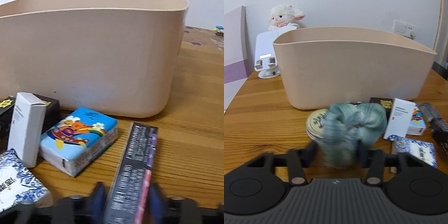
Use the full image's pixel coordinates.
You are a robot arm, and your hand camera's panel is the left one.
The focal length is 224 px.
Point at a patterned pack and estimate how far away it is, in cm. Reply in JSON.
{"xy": [9, 186], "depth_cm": 14.6}
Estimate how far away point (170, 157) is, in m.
0.204
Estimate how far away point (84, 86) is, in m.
0.213
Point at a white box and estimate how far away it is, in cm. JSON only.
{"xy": [26, 124], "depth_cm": 16.8}
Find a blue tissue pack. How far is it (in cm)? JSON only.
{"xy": [79, 140], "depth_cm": 18.5}
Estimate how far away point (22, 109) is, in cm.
17.2
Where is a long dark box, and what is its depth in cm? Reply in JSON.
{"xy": [133, 178], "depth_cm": 15.7}
